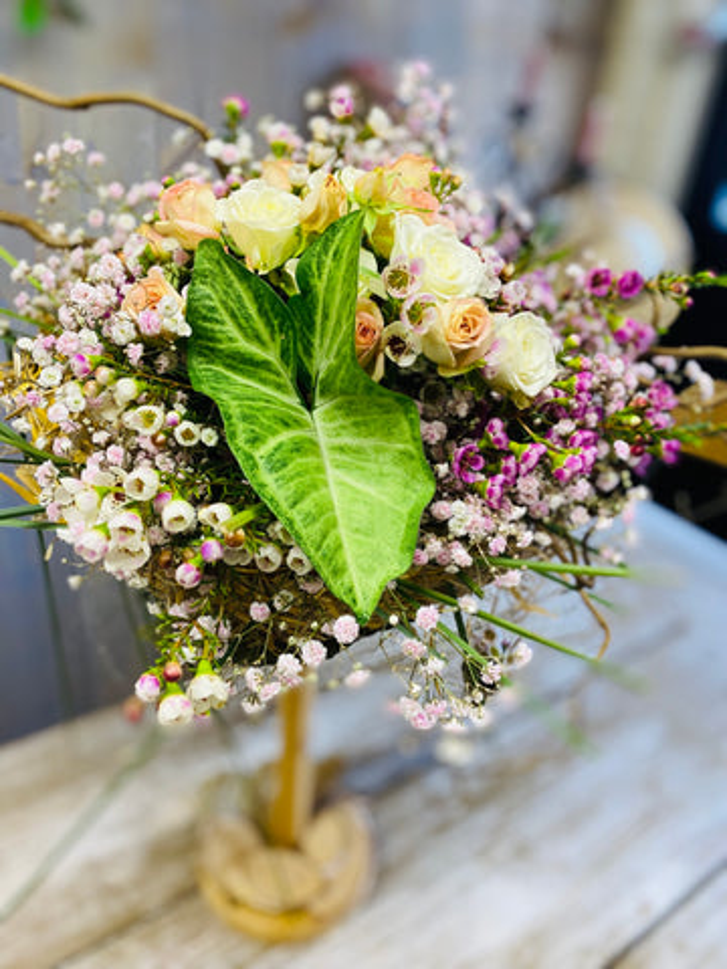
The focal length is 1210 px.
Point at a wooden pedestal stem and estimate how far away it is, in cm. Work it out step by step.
Pixel: (293, 770)
Endpoints: (287, 846), (305, 681)
Span in pixels = √((305 − 287)² + (846 − 681)²) = 166 px
Real span ≈ 9.7 cm
Depth = focal length × real span / span in pixels = 1210 × 9.7 / 166 = 70.7 cm
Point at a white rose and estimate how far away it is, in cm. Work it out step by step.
Pixel: (439, 259)
Endpoints: (396, 223), (477, 291)
Span in pixels = √((477 − 396)² + (291 − 223)²) = 106 px
Real span ≈ 3.9 cm
Depth = focal length × real span / span in pixels = 1210 × 3.9 / 106 = 44.5 cm
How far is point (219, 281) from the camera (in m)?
0.44
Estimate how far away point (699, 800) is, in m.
0.76
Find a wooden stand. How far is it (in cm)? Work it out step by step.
Pixel: (283, 842)
Endpoints: (279, 941), (289, 691)
Span in pixels = √((289 − 279)² + (941 − 691)²) = 250 px
Real span ≈ 14.8 cm
Depth = focal length × real span / span in pixels = 1210 × 14.8 / 250 = 71.6 cm
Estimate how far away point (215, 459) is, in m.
0.46
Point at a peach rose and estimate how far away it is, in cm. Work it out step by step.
Pixel: (459, 336)
Endpoints: (439, 370), (481, 301)
Span in pixels = √((481 − 439)² + (370 − 301)²) = 81 px
Real span ≈ 2.9 cm
Depth = focal length × real span / span in pixels = 1210 × 2.9 / 81 = 43.3 cm
